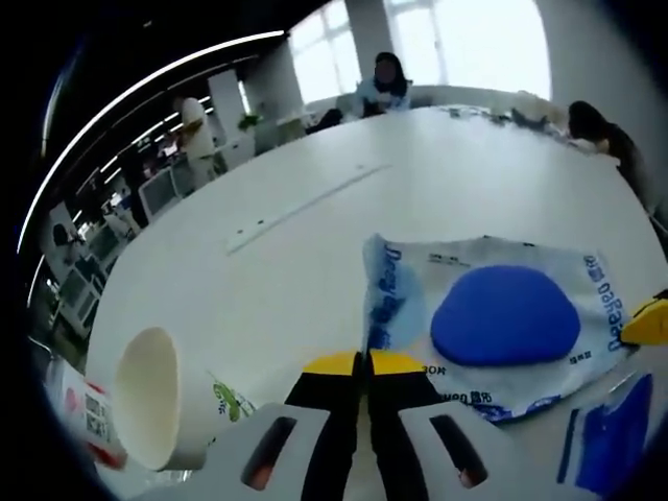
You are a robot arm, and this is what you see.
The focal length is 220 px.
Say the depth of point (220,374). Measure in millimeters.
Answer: Point (220,374) sits about 132mm away.
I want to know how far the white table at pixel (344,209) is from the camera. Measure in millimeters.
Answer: Close to 274mm.
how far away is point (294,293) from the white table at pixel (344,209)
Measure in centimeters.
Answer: Around 13.4cm, point to point.
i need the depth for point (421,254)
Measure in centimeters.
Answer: Approximately 16.5cm.
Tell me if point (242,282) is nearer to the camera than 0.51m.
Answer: Yes.
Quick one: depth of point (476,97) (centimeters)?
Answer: Around 152.5cm.
